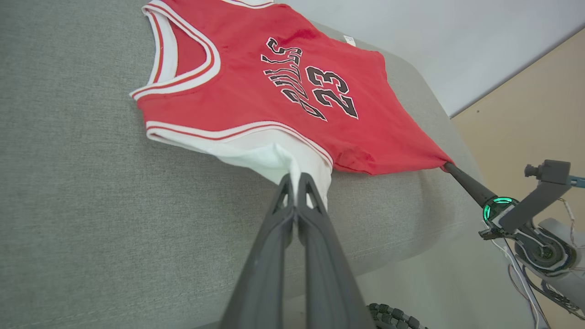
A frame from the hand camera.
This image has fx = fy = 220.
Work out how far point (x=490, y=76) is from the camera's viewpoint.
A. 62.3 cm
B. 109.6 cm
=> B. 109.6 cm
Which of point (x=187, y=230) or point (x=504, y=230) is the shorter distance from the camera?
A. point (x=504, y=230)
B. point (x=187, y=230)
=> B. point (x=187, y=230)
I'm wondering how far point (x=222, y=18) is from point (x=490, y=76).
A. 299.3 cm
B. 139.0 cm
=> B. 139.0 cm
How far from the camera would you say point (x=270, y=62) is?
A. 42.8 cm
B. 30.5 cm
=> B. 30.5 cm
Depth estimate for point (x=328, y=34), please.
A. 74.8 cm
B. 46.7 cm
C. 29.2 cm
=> B. 46.7 cm
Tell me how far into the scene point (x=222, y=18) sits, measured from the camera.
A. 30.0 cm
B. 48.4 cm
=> A. 30.0 cm
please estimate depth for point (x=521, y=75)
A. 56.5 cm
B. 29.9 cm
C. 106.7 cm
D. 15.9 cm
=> C. 106.7 cm
